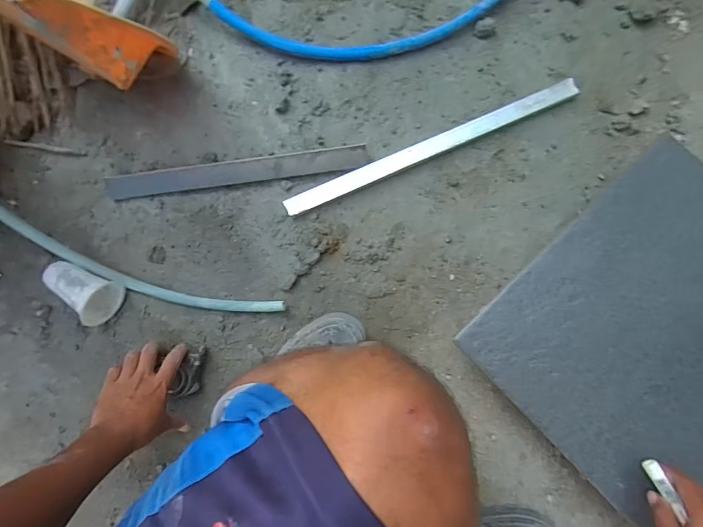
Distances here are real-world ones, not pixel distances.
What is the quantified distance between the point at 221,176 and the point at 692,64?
788 mm

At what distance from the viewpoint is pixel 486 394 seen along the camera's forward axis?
61.0 centimetres

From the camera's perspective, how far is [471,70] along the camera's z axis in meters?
0.675

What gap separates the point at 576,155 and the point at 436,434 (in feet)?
2.044

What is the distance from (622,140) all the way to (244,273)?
64.1 centimetres

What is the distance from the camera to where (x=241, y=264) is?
63.9 cm

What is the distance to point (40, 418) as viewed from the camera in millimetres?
616

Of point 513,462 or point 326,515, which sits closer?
point 326,515

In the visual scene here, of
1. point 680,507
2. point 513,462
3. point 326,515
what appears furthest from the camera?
point 513,462

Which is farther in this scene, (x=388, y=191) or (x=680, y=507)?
(x=388, y=191)

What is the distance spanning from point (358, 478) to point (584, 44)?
2.552 feet

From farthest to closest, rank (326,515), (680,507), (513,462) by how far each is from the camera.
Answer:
1. (513,462)
2. (680,507)
3. (326,515)

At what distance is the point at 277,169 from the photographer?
2.050 feet

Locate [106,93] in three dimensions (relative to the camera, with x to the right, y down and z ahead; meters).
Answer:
(-0.390, -0.271, 0.647)

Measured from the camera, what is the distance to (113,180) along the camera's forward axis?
632 mm

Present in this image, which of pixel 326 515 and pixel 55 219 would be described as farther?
pixel 55 219

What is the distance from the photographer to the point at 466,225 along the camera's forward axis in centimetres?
64.7

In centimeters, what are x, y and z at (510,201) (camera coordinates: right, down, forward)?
(25.2, -9.8, 65.0)

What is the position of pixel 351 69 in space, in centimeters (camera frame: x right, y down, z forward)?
(-0.1, -31.0, 65.2)

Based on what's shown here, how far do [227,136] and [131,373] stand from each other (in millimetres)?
380

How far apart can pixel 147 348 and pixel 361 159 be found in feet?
1.373

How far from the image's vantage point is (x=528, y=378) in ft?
1.713

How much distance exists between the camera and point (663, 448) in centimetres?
50.9
